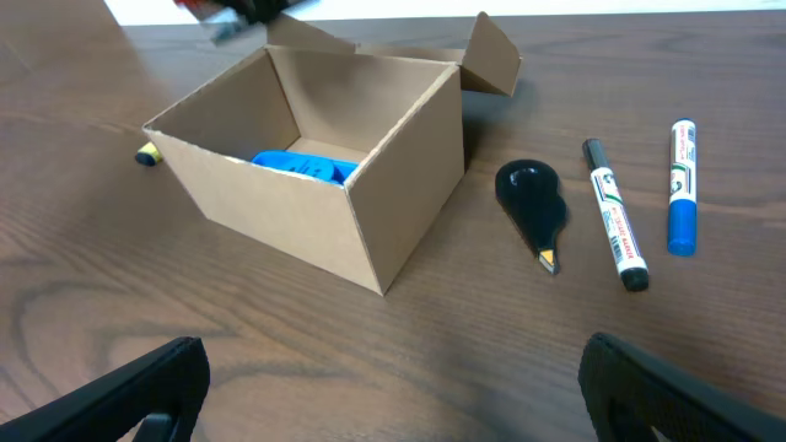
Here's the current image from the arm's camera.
[request] Moving the lid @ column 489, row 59 only sideways to close the gap with the blue marker @ column 683, row 129, does it go left or right?
(a) left
(b) right
[reply] b
[request] If the blue marker @ column 683, row 129 drifted to the right in the image, would it gain clearance from the lid?
(a) yes
(b) no
[reply] a
[request] After a pan to centre the black-capped marker @ column 631, row 265 that goes twice as far as needed, on which side of centre does the black-capped marker @ column 631, row 265 end up, right or left?
(a) right
(b) left
[reply] b
